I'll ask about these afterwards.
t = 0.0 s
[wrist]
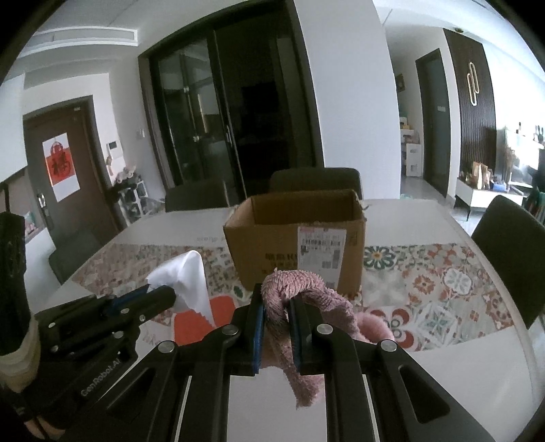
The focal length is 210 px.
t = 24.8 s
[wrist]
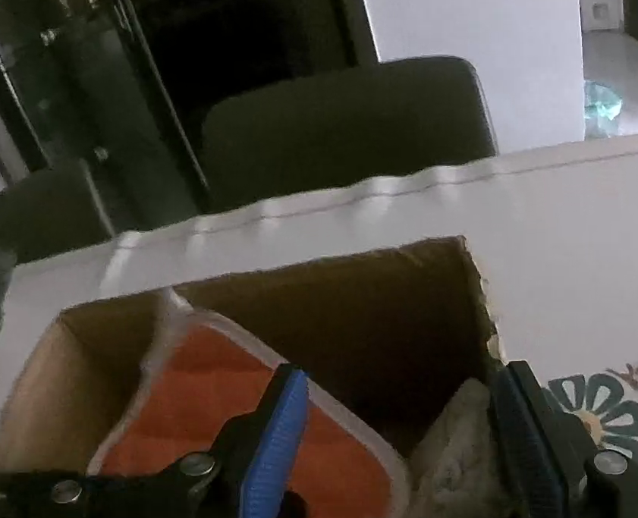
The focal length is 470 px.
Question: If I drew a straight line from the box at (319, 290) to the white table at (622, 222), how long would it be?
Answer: 31.3 cm

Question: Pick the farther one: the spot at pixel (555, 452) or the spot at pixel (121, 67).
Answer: the spot at pixel (121, 67)

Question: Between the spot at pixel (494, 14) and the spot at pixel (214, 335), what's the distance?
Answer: 122.1 cm

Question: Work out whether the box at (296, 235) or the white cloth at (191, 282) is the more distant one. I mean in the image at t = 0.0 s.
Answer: the box

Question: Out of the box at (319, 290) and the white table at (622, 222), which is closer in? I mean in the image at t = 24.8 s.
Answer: the box

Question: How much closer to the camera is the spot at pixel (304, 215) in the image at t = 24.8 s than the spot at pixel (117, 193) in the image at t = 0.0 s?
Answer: 126.7 cm

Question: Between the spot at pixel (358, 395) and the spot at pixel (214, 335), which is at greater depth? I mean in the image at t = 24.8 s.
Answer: the spot at pixel (358, 395)

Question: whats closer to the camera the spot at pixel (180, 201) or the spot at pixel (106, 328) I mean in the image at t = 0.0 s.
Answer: the spot at pixel (106, 328)

